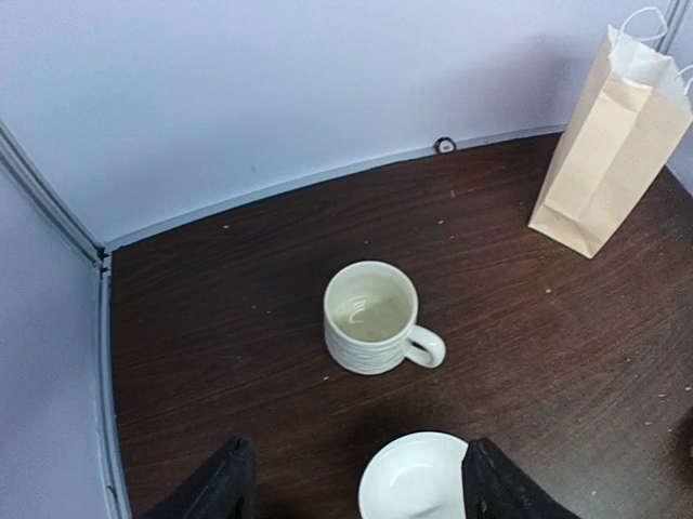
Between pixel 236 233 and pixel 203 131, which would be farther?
pixel 236 233

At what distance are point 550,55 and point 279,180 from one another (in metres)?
0.522

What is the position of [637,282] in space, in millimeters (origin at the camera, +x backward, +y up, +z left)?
(-443, -19, -429)

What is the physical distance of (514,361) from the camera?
1.297 ft

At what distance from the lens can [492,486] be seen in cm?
7.0

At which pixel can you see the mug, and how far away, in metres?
(371, 318), 0.407 metres

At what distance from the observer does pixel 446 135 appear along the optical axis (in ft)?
1.973

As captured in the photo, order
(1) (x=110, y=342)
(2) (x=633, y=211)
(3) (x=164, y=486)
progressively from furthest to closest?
1. (2) (x=633, y=211)
2. (1) (x=110, y=342)
3. (3) (x=164, y=486)

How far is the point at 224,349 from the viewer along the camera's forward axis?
41.2 cm

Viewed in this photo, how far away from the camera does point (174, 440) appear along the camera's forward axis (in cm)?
35.2

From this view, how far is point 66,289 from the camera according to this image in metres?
0.418

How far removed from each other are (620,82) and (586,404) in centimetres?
36.6

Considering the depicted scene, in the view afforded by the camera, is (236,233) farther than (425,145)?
No

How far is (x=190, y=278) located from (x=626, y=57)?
0.687 m

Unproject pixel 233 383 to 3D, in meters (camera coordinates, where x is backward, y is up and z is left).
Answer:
(-0.390, -0.131, 0.142)

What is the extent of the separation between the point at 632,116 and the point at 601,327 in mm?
273

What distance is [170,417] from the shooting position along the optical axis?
1.201 feet

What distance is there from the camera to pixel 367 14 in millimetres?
381
